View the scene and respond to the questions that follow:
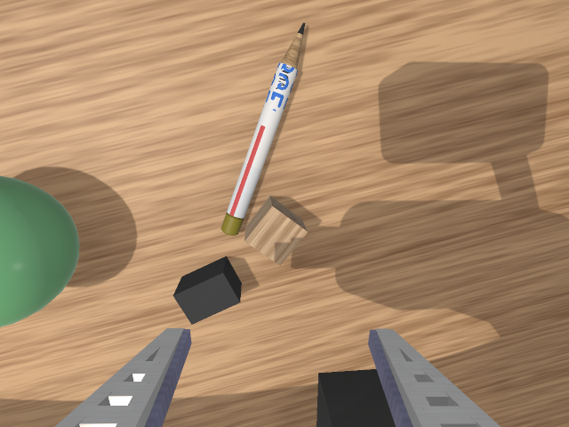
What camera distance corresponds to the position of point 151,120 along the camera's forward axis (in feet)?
0.539

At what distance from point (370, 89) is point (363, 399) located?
0.592 ft

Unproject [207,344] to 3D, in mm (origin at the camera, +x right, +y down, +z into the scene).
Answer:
(-48, 83, 204)

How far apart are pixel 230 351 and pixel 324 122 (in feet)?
0.497

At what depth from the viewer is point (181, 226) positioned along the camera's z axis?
0.594ft

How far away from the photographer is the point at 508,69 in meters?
0.173

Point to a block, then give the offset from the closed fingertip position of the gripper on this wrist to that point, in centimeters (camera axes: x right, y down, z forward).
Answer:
[208, 290], offset (-3.9, 0.8, 8.4)

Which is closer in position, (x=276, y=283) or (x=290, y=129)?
(x=290, y=129)

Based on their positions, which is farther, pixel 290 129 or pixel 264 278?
pixel 264 278

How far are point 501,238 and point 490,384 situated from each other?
11.4cm

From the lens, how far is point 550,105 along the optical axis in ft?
0.593

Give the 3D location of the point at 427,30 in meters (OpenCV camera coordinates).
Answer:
(0.072, -0.093, 0.164)

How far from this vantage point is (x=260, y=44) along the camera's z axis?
159mm

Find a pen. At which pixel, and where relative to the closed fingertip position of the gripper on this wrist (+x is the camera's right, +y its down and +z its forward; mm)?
[263,136], offset (-9, -71, 76)

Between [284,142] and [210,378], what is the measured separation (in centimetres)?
15.8

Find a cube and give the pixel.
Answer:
(275, 230)

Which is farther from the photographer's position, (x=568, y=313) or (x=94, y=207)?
(x=568, y=313)

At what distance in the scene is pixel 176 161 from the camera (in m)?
0.171

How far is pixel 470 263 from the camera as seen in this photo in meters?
0.205

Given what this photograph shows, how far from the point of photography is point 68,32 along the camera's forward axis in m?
0.150
